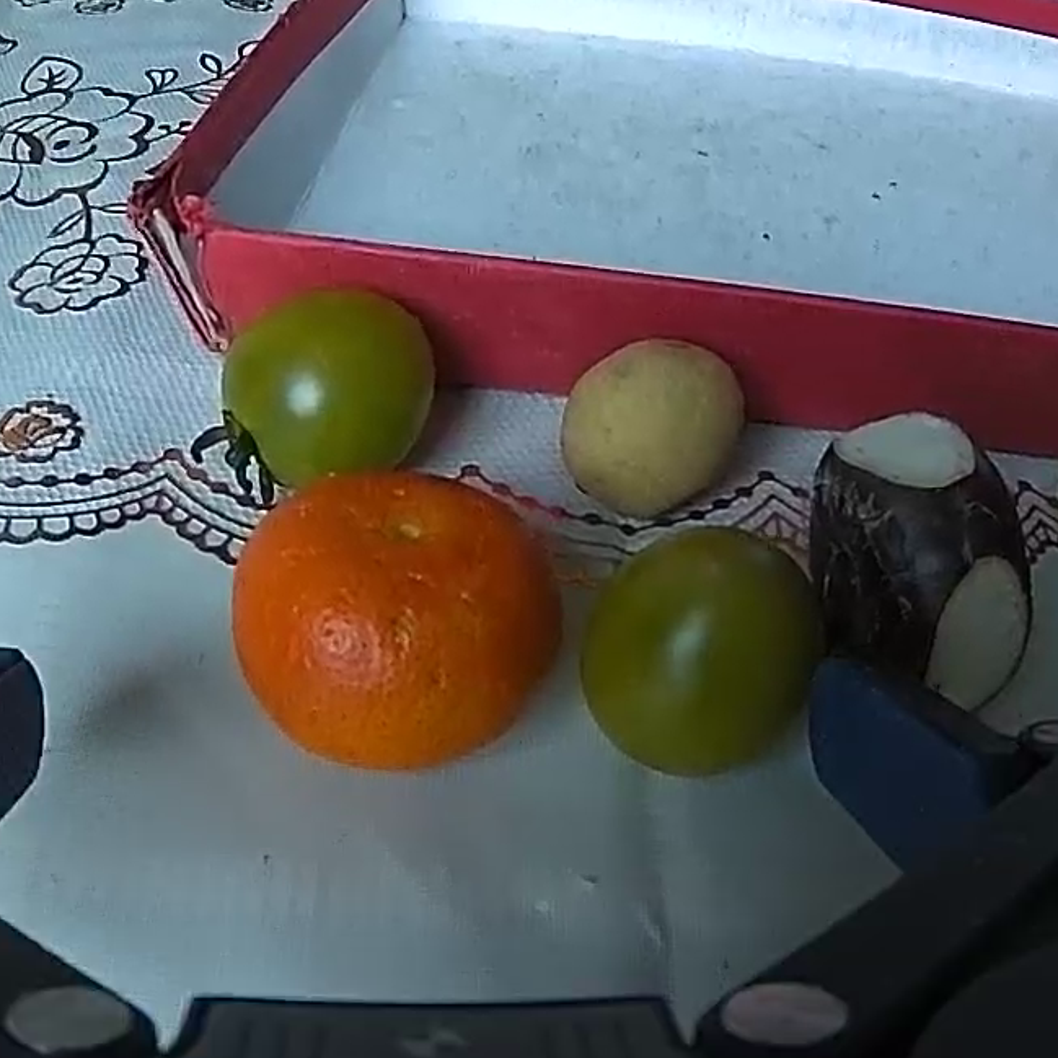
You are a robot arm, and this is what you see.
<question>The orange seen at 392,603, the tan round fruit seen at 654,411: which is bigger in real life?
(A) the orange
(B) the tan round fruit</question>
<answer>A</answer>
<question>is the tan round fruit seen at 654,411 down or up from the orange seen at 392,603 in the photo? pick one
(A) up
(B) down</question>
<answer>A</answer>
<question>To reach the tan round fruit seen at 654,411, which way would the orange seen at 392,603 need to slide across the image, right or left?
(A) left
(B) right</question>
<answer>B</answer>
